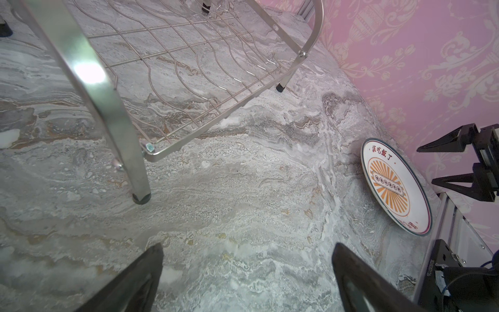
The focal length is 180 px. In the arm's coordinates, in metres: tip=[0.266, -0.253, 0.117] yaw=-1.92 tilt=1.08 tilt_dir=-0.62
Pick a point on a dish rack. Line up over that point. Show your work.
Dish rack: at (193, 56)
Going straight down, the gripper lands at: (201, 259)
Offset right in the image ≈ -0.053 m
Offset up in the image ≈ 0.285 m
Image right, in the arm's axes = (cos(yaw), sin(yaw)) = (cos(-1.92), sin(-1.92)) = (-0.342, -0.940)
Image up, in the arm's axes = (-sin(yaw), cos(yaw)) = (0.940, -0.342)
Move = offset right × image right + offset up × image up = -0.053 × (-0.342, -0.940) + 0.285 × (0.940, -0.342) = (0.286, -0.048) m
New position = tip + move = (0.266, -0.253) + (0.286, -0.048) = (0.552, -0.301) m
Distance to move = √(0.286² + (-0.048)²) = 0.290 m
Lined up to begin with (within 0.02 m)? 0.290 ≥ 0.02, so no
